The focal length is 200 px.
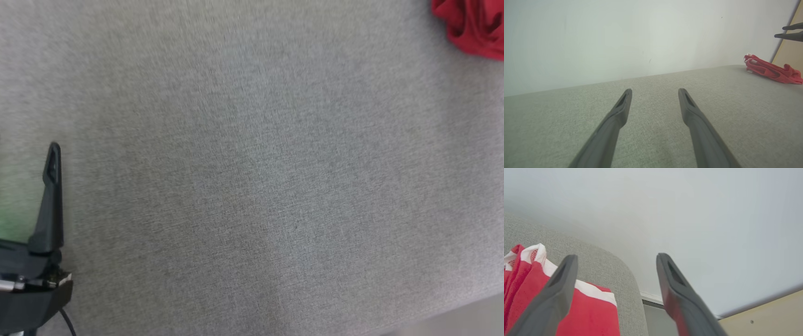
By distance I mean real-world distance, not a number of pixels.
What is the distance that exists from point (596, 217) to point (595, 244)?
91 millimetres

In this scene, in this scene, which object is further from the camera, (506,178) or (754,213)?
(754,213)

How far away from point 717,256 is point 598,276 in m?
0.416

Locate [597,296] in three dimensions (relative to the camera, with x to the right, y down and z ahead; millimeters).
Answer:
(-71, 57, 250)

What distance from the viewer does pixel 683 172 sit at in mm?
374

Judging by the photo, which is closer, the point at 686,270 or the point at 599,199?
the point at 599,199

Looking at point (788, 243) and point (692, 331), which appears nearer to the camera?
point (692, 331)

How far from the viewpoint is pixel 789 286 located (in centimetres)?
88.2

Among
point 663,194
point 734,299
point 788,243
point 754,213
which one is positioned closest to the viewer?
point 663,194

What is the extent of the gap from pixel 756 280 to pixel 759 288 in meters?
0.085

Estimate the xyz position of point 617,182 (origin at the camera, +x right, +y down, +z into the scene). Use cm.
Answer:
(-6.7, -13.0, 36.2)

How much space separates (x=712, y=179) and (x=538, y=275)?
35.6cm

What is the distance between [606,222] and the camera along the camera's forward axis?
437 mm

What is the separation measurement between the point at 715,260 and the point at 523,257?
0.567m

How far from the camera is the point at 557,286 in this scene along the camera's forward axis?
3.24 inches

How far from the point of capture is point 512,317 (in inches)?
5.57

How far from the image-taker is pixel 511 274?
149 millimetres

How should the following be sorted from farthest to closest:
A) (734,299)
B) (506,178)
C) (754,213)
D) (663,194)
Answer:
(734,299), (754,213), (663,194), (506,178)

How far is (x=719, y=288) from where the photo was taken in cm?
80.6

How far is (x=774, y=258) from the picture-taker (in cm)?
68.8

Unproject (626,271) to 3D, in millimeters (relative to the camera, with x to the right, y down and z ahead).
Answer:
(-53, 39, 390)

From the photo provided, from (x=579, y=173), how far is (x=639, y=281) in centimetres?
43.1

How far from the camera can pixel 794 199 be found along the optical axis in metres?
0.488
